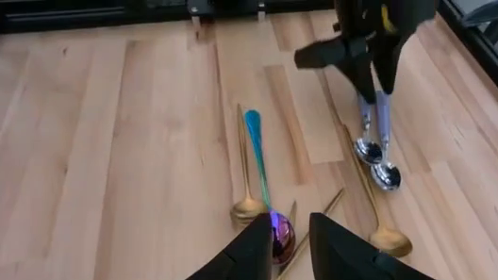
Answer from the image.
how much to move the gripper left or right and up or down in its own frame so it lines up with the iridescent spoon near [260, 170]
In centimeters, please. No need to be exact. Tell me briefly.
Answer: Go 2 cm to the left and 6 cm down.
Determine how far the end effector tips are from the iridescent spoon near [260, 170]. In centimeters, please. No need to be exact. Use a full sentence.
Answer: The separation between the fingertips and the iridescent spoon near [260, 170] measures 24 cm.
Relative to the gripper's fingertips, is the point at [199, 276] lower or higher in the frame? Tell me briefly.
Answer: In the frame, the point at [199, 276] appears lower than the gripper's fingertips.
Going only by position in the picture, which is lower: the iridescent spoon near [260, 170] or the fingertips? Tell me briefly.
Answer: In the picture, the fingertips appear lower than the iridescent spoon near [260, 170].
